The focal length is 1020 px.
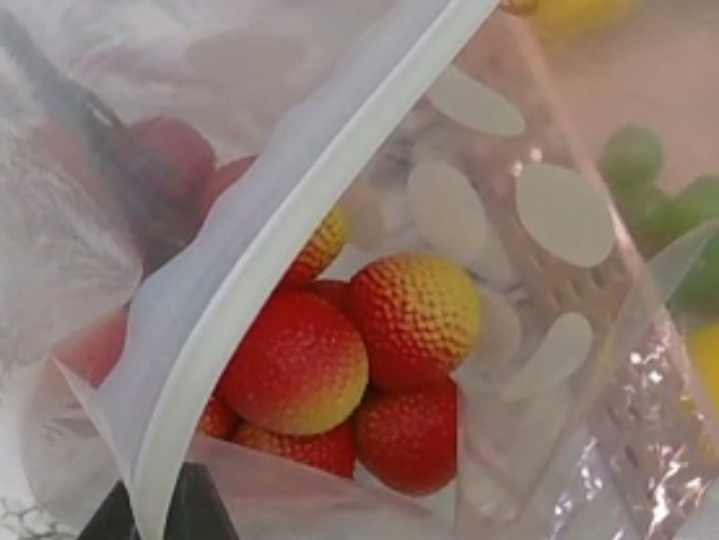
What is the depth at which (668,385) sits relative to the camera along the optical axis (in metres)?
0.309

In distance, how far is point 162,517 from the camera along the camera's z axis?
114 mm

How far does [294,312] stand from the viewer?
10.91 inches

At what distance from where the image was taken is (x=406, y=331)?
28.4cm

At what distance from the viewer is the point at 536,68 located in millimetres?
317
